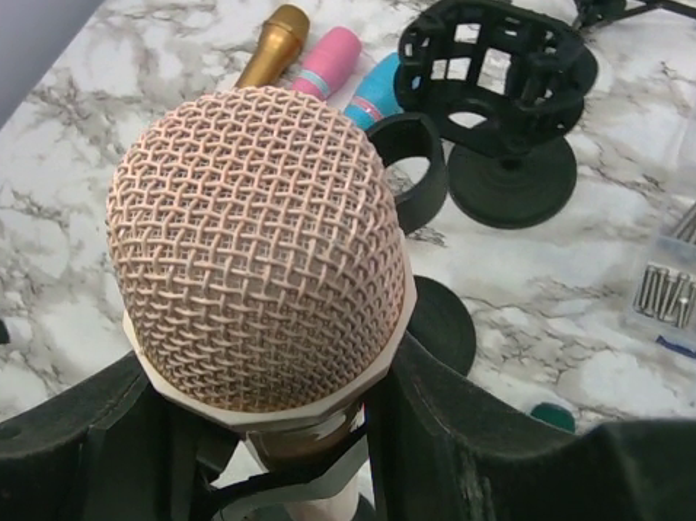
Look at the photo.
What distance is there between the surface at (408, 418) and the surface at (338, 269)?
0.024 meters
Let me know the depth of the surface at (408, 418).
0.086 meters
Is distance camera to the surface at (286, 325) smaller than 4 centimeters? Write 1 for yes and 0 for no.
0
